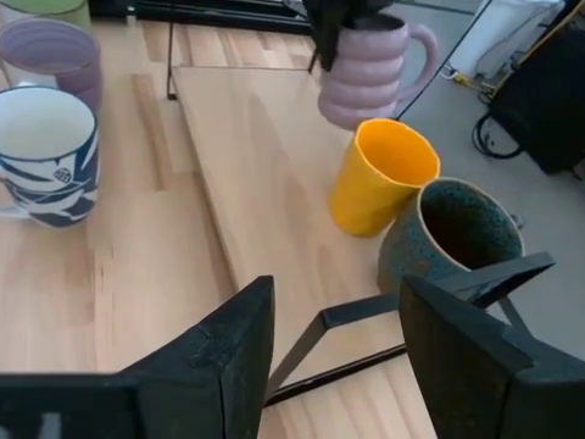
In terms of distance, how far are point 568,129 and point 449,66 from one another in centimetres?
90.7

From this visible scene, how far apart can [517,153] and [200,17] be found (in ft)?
6.712

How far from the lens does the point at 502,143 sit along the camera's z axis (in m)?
2.213

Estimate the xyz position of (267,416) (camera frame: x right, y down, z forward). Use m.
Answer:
(-0.021, 0.171, 0.341)

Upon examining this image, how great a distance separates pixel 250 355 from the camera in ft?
0.243

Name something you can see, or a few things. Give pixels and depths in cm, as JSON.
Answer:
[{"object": "mug", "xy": [371, 66], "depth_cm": 37.1}]

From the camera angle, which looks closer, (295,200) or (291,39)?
(295,200)

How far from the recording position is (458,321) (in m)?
0.076

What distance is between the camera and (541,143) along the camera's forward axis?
207.7 cm

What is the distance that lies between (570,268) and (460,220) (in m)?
1.831

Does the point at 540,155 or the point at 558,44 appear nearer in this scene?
the point at 558,44

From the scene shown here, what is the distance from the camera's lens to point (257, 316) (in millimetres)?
79

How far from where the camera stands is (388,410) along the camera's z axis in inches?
14.65

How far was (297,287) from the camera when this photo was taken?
0.371m

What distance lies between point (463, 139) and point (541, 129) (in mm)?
401

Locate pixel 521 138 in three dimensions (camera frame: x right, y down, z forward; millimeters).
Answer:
(1272, -450, 2143)

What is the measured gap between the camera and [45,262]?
1.203 feet

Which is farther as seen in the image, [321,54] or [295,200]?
[295,200]
